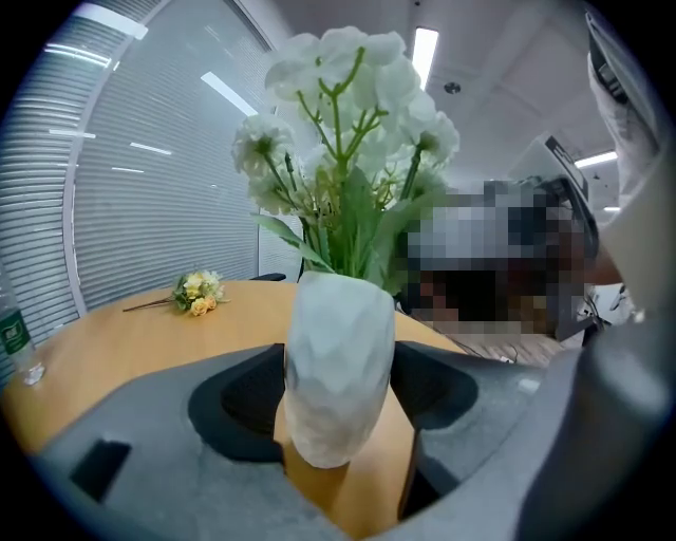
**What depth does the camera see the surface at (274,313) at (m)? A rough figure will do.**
About 0.40 m from the camera.

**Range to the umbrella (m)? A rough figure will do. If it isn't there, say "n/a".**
n/a

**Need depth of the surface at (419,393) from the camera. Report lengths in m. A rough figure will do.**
I'd estimate 0.06 m.

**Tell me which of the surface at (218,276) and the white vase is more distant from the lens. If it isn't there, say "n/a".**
I think the surface at (218,276).

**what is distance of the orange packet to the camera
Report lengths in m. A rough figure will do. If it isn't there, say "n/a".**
n/a

